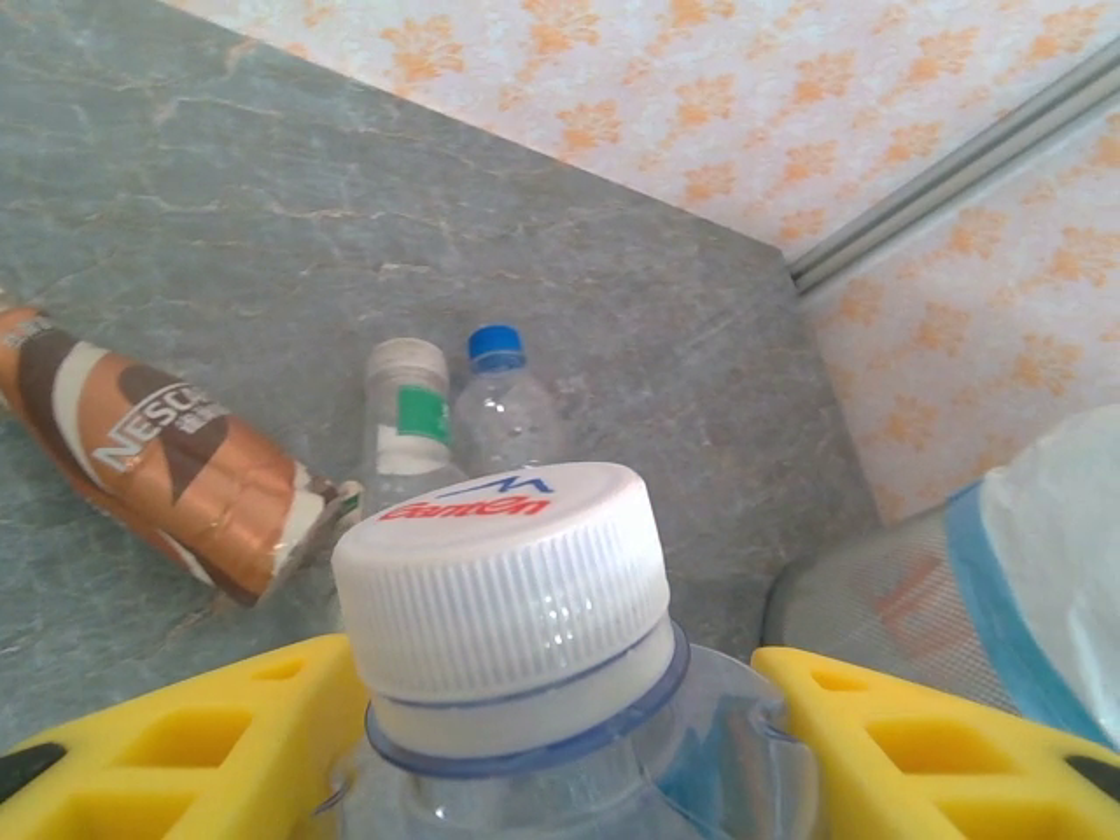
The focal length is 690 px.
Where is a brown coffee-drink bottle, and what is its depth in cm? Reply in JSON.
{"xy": [160, 462], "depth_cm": 23.6}
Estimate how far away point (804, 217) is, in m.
0.70
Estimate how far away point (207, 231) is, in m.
0.35
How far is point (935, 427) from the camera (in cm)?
66.0
